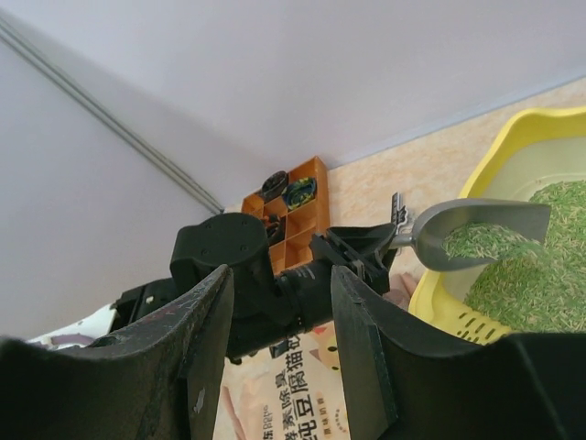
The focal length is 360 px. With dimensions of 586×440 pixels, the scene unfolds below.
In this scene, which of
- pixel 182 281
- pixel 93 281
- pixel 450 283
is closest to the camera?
pixel 182 281

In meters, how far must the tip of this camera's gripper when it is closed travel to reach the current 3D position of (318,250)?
0.190

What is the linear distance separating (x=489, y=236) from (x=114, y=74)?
0.945 m

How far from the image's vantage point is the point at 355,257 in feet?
1.020

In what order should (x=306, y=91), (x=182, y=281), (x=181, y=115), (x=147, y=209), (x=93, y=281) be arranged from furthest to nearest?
(x=147, y=209) > (x=181, y=115) > (x=93, y=281) > (x=306, y=91) > (x=182, y=281)

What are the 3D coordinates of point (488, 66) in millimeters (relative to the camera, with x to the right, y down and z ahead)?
(371, -297, 673)

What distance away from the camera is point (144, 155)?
109.2 centimetres

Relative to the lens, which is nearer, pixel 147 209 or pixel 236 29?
pixel 236 29

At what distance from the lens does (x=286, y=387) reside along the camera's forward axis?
0.492 meters

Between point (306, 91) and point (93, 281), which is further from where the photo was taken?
point (93, 281)

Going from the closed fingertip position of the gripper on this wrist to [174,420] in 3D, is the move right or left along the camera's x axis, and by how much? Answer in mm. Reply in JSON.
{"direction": "left", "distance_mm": 20}

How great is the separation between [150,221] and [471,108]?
2.926 ft

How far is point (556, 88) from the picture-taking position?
644 millimetres

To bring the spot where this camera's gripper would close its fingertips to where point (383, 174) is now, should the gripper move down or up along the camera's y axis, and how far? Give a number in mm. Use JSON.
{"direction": "up", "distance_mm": 128}

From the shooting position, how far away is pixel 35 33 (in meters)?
0.883

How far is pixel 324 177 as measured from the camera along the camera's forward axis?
2.980 feet

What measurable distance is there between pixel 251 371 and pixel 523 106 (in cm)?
67.8

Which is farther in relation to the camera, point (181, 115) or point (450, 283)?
point (181, 115)

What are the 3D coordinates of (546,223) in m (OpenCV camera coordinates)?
(0.260, 0.000, 0.364)

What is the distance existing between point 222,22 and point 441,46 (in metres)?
0.440

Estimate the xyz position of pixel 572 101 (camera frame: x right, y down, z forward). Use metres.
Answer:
(0.476, -0.207, 0.603)

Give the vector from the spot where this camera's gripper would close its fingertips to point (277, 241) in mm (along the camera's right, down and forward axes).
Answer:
(-30, 22, 665)

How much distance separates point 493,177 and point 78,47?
3.185ft

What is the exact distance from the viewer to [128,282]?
976mm

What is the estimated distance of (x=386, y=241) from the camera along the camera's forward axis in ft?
1.164

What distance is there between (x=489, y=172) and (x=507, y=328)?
202mm

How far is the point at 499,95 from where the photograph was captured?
2.326 ft
